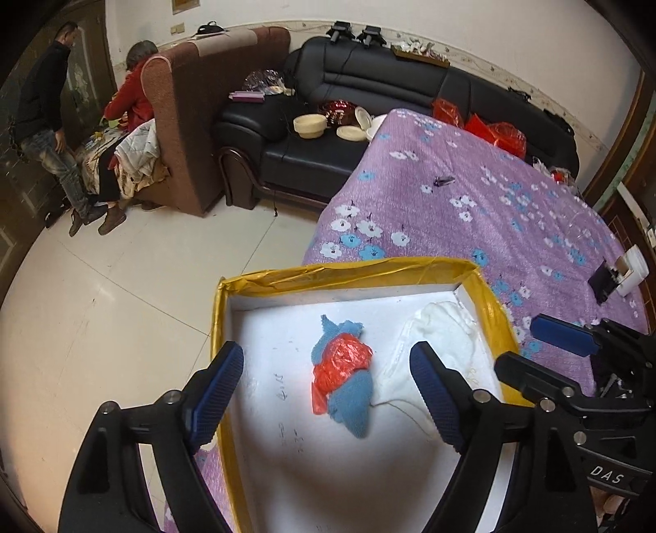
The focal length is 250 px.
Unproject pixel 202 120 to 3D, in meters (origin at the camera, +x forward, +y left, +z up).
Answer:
(0.866, 0.557, 0.690)

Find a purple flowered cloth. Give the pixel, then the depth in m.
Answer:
(471,204), 0.319 m

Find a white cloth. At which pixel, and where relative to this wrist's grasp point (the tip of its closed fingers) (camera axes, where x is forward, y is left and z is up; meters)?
(443, 332), offset (0.052, -0.093, -0.010)

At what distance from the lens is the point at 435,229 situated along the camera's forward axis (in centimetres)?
28.0

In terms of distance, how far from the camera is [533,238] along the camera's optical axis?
0.310 m

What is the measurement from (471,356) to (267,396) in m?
0.162

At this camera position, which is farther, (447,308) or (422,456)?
(447,308)

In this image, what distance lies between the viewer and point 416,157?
14.68 inches

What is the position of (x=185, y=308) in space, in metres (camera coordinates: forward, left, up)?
(0.991, 0.632, -0.145)

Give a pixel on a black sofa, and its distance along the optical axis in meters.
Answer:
(369, 107), 1.089 meters

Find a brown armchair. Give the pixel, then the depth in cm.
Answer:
(197, 122), 84.7 cm

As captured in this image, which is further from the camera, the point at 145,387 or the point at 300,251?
the point at 300,251

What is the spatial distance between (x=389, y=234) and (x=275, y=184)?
0.981 metres

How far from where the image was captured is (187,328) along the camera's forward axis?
0.947 meters

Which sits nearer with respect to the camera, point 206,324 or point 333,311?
point 333,311

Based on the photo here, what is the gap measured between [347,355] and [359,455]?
79 millimetres

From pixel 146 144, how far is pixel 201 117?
0.284m

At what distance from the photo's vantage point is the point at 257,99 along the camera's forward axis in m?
0.938

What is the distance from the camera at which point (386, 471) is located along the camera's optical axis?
14.0cm

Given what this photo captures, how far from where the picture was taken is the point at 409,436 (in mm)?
157

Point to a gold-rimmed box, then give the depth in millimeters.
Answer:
(328,270), 181 millimeters

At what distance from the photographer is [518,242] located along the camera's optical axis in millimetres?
299
